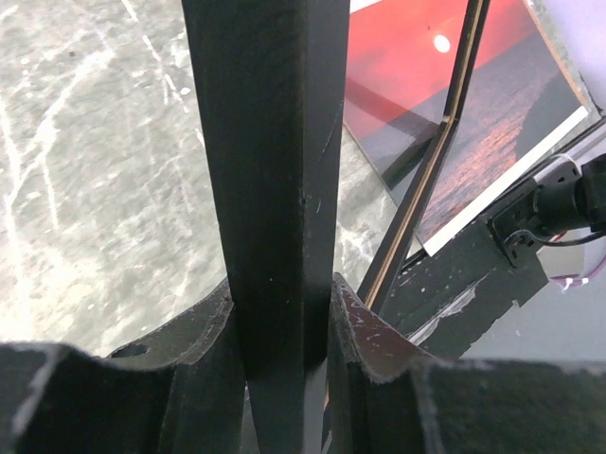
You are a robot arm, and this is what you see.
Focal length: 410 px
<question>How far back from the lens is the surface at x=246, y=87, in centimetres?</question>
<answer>7.2 cm</answer>
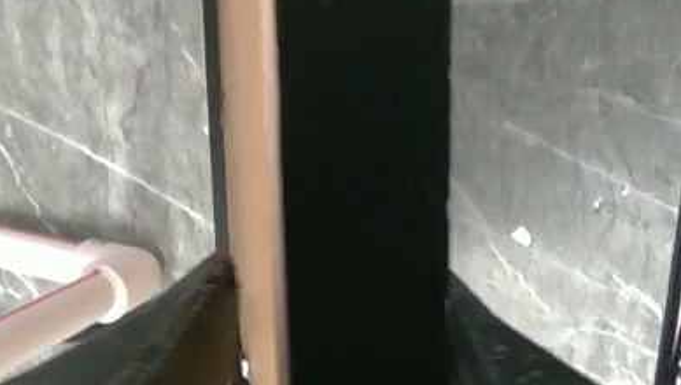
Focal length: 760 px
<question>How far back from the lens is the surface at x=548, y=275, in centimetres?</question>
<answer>38.1 cm</answer>
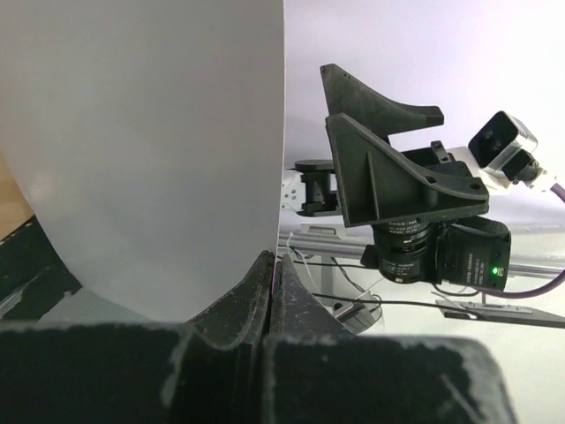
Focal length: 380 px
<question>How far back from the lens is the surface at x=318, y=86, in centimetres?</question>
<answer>68.6 cm</answer>
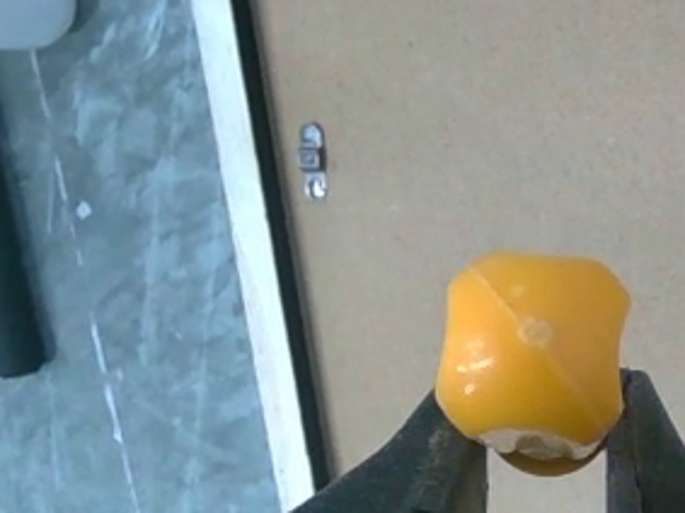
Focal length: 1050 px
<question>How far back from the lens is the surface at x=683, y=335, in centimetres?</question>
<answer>25.7 cm</answer>
